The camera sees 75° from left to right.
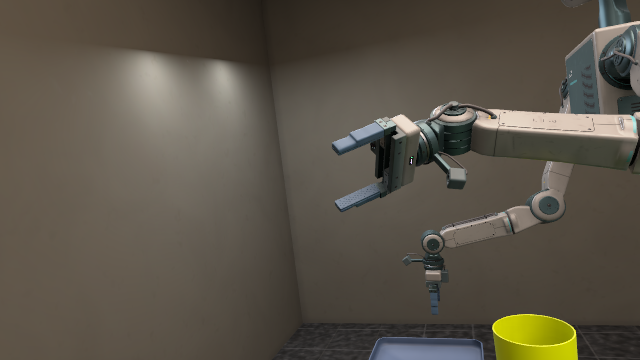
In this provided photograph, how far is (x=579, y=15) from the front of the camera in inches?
94.35

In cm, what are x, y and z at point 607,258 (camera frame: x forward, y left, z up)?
(245.9, -170.2, -46.5)

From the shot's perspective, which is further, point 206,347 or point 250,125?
point 250,125

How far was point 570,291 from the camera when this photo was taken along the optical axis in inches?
99.82

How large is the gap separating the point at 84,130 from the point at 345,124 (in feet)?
5.763

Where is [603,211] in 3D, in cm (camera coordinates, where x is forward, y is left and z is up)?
(244.4, -166.9, -18.5)

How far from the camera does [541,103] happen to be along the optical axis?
249.6 centimetres

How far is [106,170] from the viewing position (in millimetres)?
1526

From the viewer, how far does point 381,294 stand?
9.536ft

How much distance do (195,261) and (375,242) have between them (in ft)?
4.403

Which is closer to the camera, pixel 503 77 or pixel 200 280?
pixel 200 280

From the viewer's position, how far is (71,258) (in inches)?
53.34

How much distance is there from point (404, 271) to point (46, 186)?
7.191 ft

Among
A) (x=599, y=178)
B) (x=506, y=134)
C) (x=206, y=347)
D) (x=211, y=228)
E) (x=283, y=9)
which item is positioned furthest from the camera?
(x=283, y=9)

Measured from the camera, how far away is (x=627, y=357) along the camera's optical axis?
83.69 inches

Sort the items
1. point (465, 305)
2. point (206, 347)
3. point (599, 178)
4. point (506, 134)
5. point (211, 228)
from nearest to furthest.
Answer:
1. point (506, 134)
2. point (206, 347)
3. point (211, 228)
4. point (599, 178)
5. point (465, 305)

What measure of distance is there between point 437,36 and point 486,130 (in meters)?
2.242

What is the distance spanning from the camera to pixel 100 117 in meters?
1.525

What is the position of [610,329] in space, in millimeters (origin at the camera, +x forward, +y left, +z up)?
(2435, -1703, -877)

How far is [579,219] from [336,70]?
5.873ft

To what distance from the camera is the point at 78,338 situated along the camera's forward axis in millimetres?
1349

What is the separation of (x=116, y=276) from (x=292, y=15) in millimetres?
2142

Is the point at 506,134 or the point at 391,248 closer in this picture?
the point at 506,134
